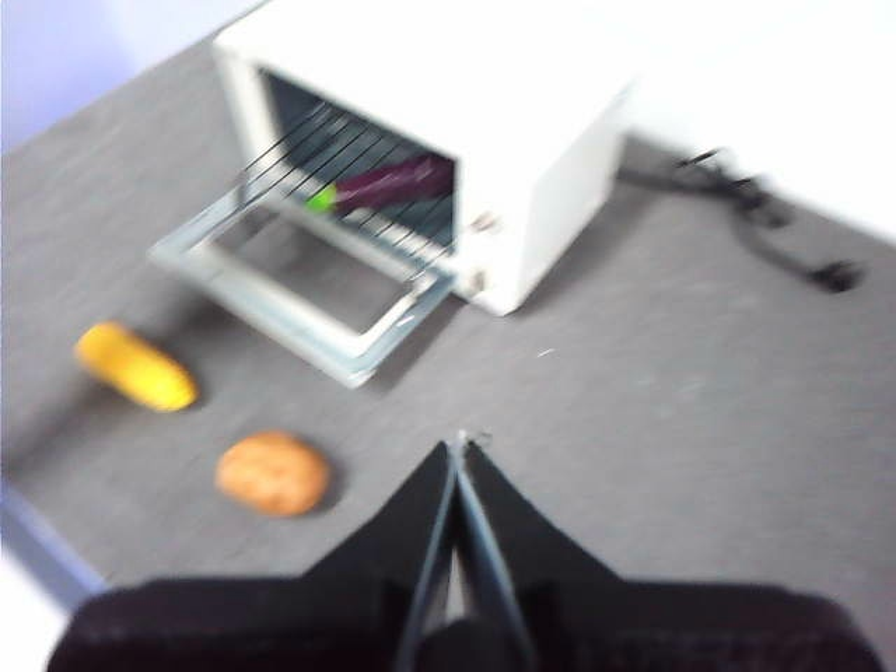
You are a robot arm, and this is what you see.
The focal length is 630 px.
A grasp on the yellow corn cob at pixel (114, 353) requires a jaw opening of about 5.1 centimeters.
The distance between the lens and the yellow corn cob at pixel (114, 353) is 60.5 centimeters.
